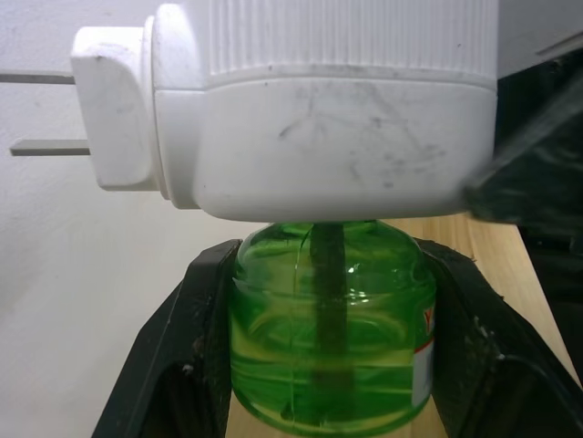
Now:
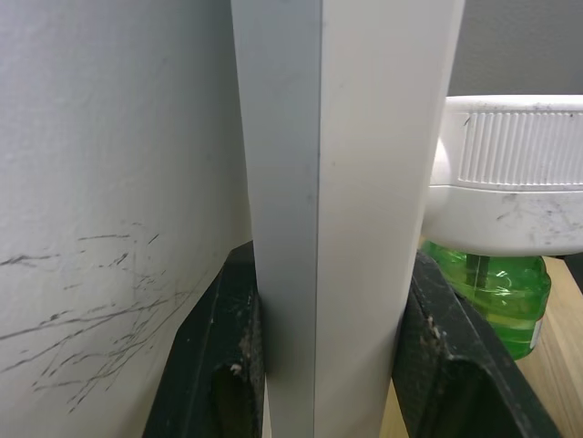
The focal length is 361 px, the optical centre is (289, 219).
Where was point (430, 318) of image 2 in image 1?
on the gripper
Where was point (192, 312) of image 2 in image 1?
on the gripper
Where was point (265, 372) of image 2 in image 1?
on the gripper
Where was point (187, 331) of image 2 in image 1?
on the gripper
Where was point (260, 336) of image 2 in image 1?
on the gripper
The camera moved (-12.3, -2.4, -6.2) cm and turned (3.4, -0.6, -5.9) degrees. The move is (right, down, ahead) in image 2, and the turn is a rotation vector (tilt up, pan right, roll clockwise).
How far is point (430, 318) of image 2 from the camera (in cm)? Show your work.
Same point in image 1: it moves with the camera, so can't triangulate
Estimated depth ≈ 6.0 cm
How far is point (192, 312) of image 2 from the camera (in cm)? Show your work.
Same point in image 1: it moves with the camera, so can't triangulate
Estimated depth ≈ 6.5 cm
